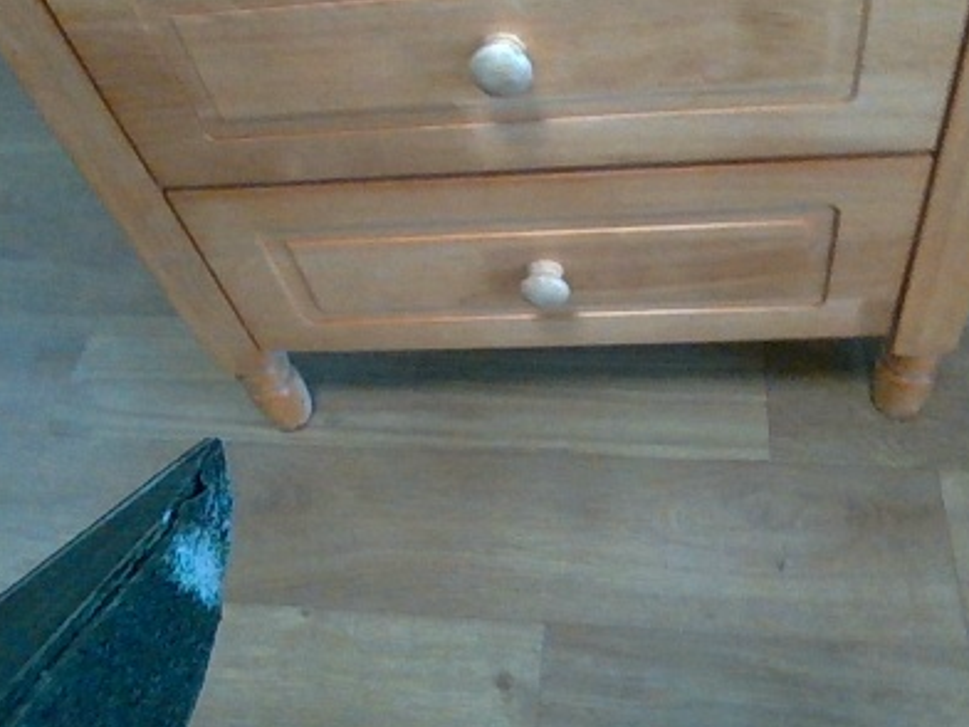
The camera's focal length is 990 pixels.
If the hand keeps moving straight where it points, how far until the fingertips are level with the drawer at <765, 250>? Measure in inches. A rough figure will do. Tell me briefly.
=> About 14in.
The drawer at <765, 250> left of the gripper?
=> no
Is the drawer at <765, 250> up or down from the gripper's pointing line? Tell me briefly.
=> It's down.
